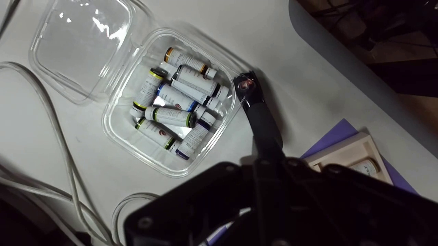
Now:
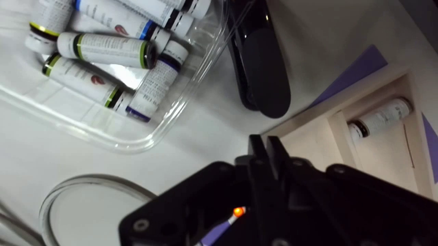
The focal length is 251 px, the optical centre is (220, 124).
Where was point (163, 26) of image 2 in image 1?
[201, 104]
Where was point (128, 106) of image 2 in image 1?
[177, 149]
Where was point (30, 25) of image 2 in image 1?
[133, 103]
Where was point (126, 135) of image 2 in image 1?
[174, 166]
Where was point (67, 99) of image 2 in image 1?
[145, 143]
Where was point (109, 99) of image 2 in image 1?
[167, 144]
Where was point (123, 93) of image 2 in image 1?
[175, 141]
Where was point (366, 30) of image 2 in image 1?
[338, 109]
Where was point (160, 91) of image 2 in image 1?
[196, 141]
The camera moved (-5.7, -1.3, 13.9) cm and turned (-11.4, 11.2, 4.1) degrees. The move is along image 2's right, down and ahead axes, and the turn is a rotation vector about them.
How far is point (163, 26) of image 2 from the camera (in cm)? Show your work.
In image 1: (201, 104)
Lens distortion: small
With the camera's turn undone = (201, 104) rotated by (11.4, -11.2, -4.1) degrees = (145, 54)
Shift in y = 54 - 26 = 28 px
Pixels from centre = 54 - 124 = -70 px
Depth = (focal length · move down - pixels from centre · move ahead) / shift = (251 · (-1.3) - (-70) · 13.9) / 28 = (-326.3 - (-973)) / 28 = 646.7 / 28 = 23.1 cm
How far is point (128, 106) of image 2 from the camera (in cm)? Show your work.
In image 1: (177, 149)
Lens distortion: small
With the camera's turn undone = (177, 149) rotated by (11.4, -11.2, -4.1) degrees = (124, 104)
Shift in x = 124 - 128 = -4 px, too small to triangulate
Estimated depth ≈ 22.7 cm
